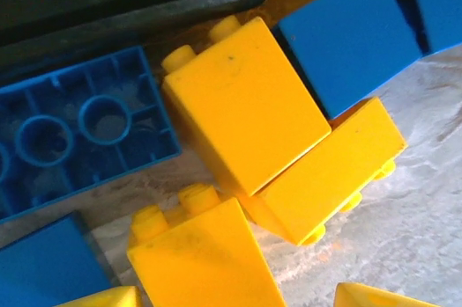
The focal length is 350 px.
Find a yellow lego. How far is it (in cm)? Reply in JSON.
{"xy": [204, 288], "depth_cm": 9.4}
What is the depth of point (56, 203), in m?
0.11
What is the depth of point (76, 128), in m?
0.09
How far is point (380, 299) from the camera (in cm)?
7.8
